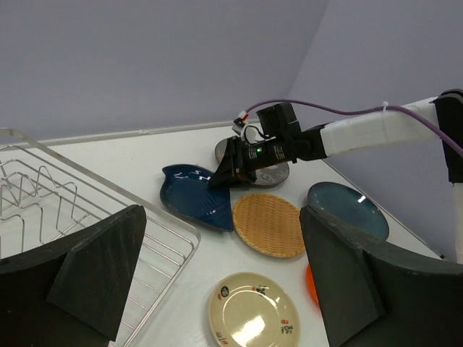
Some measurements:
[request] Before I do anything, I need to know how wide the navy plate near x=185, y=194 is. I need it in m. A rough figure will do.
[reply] 0.15 m
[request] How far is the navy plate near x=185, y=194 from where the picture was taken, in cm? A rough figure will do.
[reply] 60 cm
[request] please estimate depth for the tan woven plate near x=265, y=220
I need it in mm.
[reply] 625 mm
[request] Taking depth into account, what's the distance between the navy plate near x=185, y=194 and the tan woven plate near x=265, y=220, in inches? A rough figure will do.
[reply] 7 in
